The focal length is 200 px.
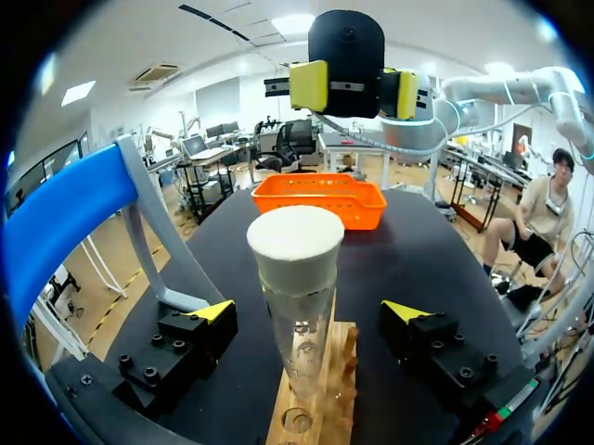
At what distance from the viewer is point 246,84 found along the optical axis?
4.093m

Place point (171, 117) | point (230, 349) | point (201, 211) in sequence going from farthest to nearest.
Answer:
point (171, 117) > point (201, 211) > point (230, 349)

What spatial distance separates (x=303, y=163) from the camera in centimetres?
364.9

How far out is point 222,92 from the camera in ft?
13.845

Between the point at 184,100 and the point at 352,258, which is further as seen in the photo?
the point at 184,100

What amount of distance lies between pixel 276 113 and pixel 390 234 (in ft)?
17.231

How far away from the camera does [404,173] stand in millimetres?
3367

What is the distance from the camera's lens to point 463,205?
7.004 ft

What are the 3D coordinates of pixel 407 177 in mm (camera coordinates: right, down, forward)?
(1852, -991, 3175)

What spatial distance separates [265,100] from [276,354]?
560.6 cm

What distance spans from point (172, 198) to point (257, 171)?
5.555 feet

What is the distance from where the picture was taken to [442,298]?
257mm

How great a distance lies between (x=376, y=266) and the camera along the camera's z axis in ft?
1.106

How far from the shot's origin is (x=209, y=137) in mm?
4837

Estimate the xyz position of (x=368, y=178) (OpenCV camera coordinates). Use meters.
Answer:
(1.024, -0.875, 3.049)

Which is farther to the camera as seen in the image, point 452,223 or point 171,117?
point 171,117

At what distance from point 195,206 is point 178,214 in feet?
2.285
